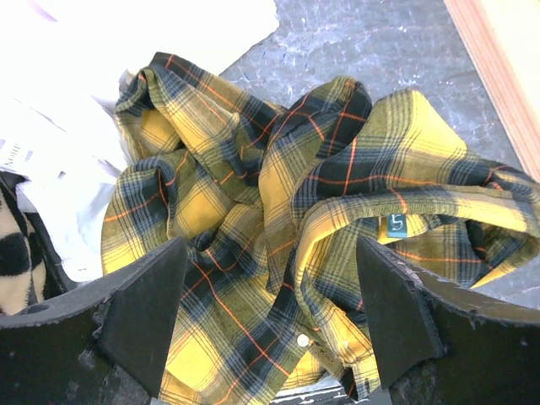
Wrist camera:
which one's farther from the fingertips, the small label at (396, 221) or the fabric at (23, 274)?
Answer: the fabric
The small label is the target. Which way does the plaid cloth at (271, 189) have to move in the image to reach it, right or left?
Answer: right
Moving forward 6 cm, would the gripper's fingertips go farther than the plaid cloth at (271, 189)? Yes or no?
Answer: no
